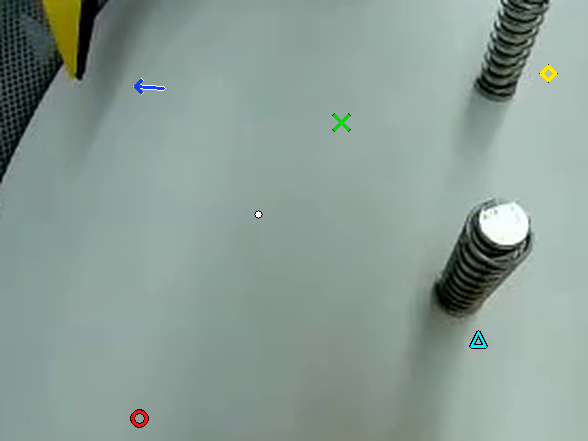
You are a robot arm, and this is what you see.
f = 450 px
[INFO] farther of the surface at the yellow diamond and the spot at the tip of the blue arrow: spot at the tip of the blue arrow
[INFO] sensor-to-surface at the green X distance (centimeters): 17.4
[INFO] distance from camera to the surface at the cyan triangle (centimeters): 13.2
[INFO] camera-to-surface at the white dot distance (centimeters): 16.3
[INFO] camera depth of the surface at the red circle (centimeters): 14.1
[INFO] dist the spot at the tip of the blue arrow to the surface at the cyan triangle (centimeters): 18.7
